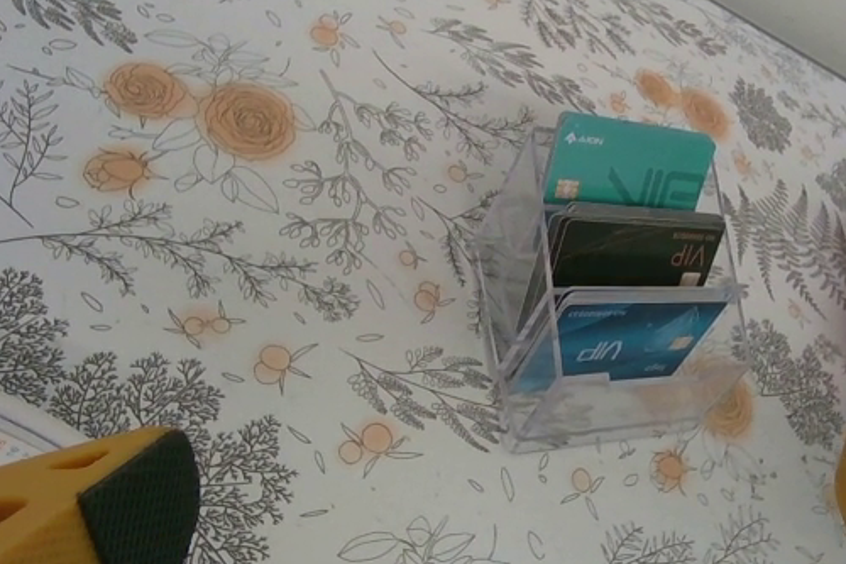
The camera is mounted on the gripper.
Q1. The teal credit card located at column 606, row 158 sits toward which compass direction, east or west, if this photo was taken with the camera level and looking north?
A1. east

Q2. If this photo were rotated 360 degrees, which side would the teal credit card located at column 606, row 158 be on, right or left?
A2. right

